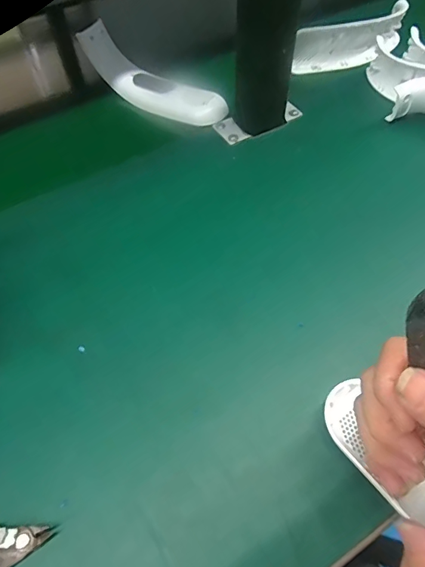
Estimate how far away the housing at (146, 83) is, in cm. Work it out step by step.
Endpoints: (75, 34), (215, 123)
Real span ≈ 19.3 cm
Span in pixels = sqrt((215 - 75)^2 + (123 - 34)^2) = 166 px
Focal length ≈ 400 px
Distance = focal length * real span / span in pixels = 400 * 19.3 / 166 = 46.5 cm
